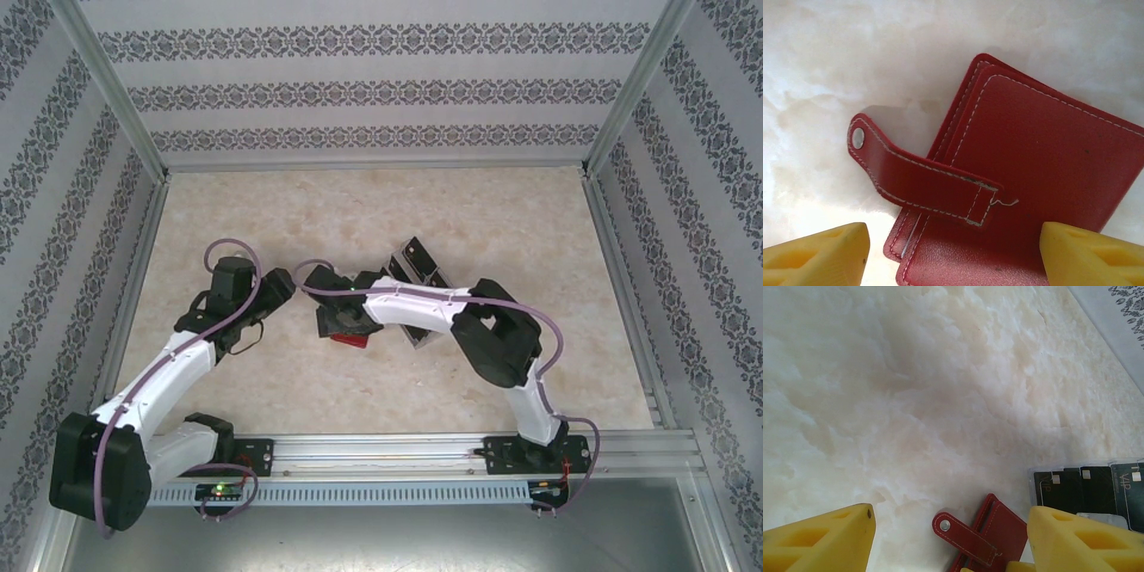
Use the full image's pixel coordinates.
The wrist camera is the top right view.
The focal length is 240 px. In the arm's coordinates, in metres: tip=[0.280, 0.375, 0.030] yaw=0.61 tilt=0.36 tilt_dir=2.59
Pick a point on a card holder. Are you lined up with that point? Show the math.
Card holder: at (1042, 149)
Where the gripper would land: (956, 230)
Gap right in the image: about 0.033 m
Gap up in the image: about 0.034 m
Image right, in the arm's axes = (cos(yaw), sin(yaw)) = (cos(0.61), sin(0.61)) = (0.820, 0.573)
Image up, in the arm's axes = (-sin(yaw), cos(yaw)) = (-0.573, 0.820)
Move = gap right * image right + gap up * image up = 0.033 * (0.820, 0.573) + 0.034 * (-0.573, 0.820) = (0.008, 0.047) m
Goal = tip + move = (0.280, 0.375) + (0.008, 0.047) = (0.288, 0.422) m
Length of the move = sqrt(0.008^2 + 0.047^2) = 0.048 m
Lined up (within 0.02 m)? 0.048 >= 0.02, so no
